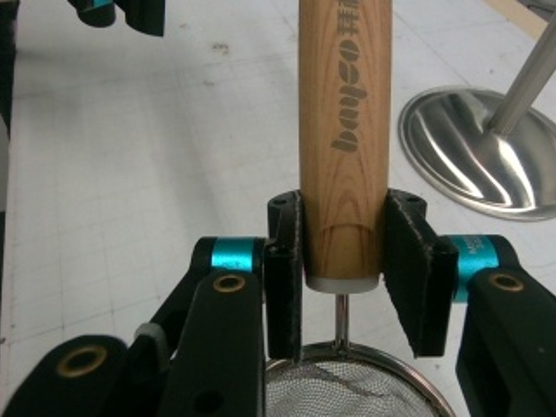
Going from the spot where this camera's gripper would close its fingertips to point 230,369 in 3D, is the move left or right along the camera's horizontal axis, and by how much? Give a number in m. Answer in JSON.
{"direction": "left", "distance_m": 0.023}

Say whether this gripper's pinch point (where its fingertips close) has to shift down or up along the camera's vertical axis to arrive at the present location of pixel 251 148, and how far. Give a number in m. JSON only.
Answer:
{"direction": "up", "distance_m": 0.050}

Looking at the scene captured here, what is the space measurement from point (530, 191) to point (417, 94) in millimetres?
125

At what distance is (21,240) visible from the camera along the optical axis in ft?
0.74

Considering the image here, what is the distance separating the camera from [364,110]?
0.267ft

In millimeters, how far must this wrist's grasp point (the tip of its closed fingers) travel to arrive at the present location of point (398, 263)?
32

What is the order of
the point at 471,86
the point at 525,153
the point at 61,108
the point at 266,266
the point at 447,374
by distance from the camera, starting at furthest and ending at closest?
the point at 471,86 → the point at 61,108 → the point at 525,153 → the point at 447,374 → the point at 266,266

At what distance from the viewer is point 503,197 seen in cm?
25.3

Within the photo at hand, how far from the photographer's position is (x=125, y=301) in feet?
0.68

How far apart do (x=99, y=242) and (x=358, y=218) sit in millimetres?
190

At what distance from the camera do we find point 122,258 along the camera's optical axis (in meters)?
0.22

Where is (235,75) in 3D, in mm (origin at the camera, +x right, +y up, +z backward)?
(-36, 116, -333)

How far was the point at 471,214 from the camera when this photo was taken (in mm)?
249

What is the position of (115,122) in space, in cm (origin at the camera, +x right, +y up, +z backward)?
(-12.1, 6.4, -29.0)

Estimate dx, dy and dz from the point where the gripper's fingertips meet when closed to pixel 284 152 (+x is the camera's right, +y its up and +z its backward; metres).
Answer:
(-0.012, 0.048, -0.167)

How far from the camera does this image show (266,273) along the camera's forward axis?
0.07 meters

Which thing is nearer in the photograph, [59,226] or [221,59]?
[59,226]

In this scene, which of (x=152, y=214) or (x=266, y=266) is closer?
(x=266, y=266)

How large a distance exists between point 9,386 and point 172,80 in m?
0.24

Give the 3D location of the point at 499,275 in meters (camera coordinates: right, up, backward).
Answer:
(0.039, -0.012, -0.064)

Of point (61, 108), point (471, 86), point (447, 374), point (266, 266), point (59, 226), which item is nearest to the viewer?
point (266, 266)

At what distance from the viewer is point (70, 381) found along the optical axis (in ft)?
0.16

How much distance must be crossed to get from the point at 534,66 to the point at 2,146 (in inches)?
52.50

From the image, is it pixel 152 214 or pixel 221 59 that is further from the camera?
pixel 221 59

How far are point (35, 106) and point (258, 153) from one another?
175 millimetres

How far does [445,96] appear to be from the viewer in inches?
12.36

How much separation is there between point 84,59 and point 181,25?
0.10 metres
